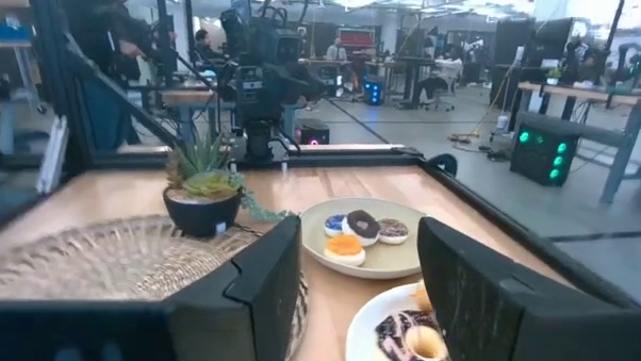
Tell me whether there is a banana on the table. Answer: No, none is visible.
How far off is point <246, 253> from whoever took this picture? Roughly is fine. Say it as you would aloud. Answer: eight centimetres
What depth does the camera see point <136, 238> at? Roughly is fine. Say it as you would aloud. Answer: forty-five centimetres
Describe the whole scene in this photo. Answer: A black gripper reaches over a light wooden table that holds plates of small decorated donuts, a potted succulent and a round woven mat. Behind the table is a large, busy workspace with robotic equipment, desks, computers and a few people.
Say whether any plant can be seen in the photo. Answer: Yes, there is a succulent in a dark pot on the table.
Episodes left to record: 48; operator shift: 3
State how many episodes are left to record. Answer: 48 episodes
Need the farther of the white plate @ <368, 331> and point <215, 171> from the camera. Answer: point <215, 171>
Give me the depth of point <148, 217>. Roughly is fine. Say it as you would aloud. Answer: fifty-one centimetres
